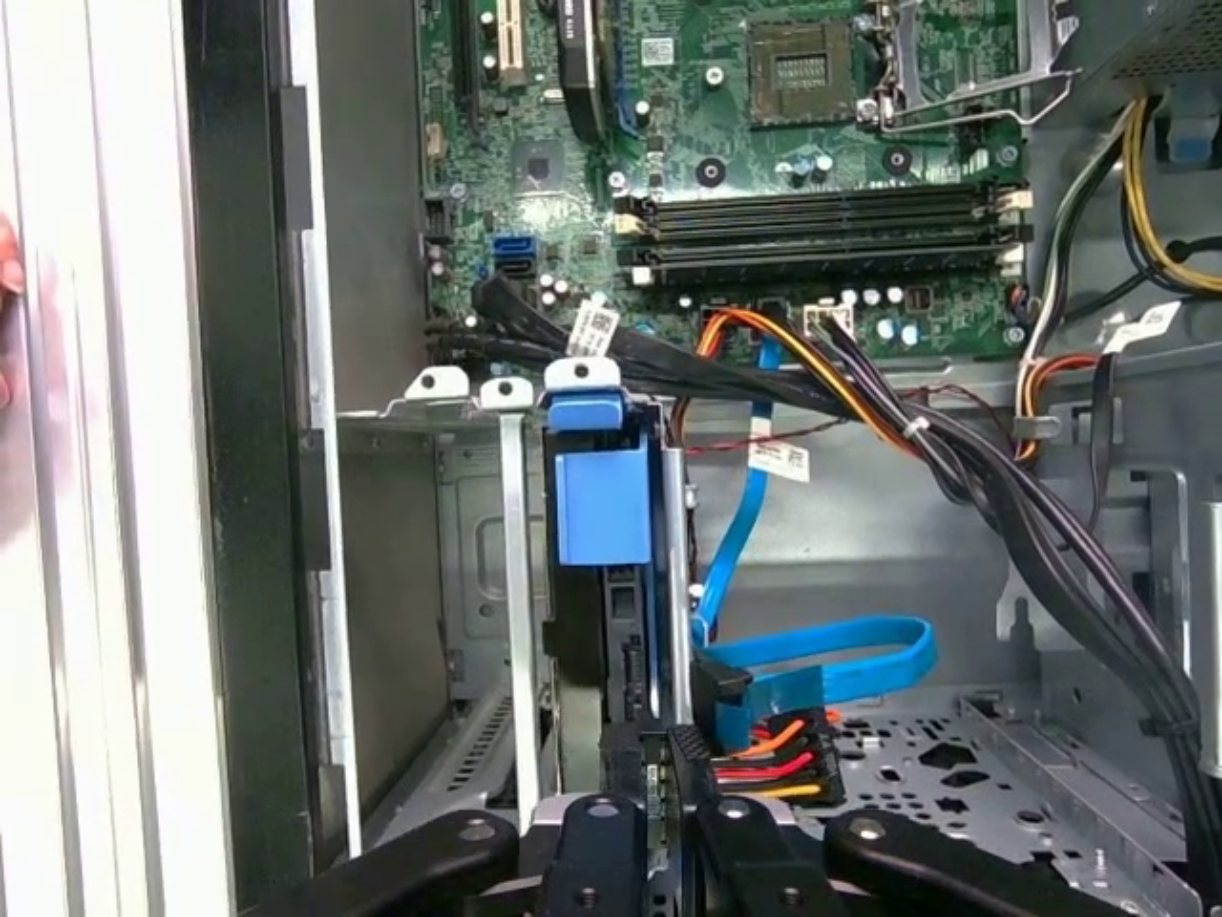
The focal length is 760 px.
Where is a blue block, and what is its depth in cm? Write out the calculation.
Pixel: (604, 526)
Opposite edges: (601, 451), (605, 564)
Apparent size = sqrt((605 - 601)^2 + (564 - 451)^2) = 113 px
Physical size: about 2.6 cm
Distance from the camera = focal length * physical size / apparent size = 760 * 2.6 / 113 = 17.5 cm
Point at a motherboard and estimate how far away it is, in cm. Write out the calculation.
Pixel: (673, 161)
Opposite edges: (424, 179), (1022, 179)
Apparent size = 1022 - 424 = 598 px
Physical size: about 24.6 cm
Distance from the camera = focal length * physical size / apparent size = 760 * 24.6 / 598 = 31.3 cm
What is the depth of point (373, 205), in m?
0.252
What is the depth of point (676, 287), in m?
0.312
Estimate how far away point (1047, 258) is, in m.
0.301
